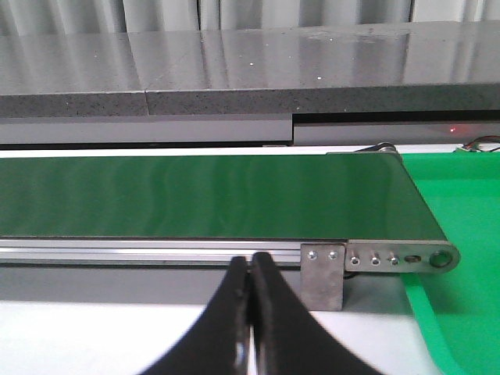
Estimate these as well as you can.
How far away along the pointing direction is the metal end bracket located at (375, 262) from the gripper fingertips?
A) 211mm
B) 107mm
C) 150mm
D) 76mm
C) 150mm
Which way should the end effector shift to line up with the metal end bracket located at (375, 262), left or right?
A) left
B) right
B) right
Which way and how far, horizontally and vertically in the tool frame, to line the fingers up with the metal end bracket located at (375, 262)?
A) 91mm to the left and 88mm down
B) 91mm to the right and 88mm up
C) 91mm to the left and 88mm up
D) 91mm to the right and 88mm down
D) 91mm to the right and 88mm down
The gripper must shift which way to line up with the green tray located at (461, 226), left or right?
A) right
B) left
A) right
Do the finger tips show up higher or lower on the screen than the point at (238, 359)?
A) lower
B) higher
B) higher
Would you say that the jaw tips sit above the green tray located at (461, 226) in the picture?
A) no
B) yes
A) no
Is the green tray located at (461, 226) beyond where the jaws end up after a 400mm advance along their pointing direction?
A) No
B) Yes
A) No
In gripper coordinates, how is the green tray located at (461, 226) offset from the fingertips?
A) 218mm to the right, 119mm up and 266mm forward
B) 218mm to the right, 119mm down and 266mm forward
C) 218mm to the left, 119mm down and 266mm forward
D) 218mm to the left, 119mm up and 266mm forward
B) 218mm to the right, 119mm down and 266mm forward
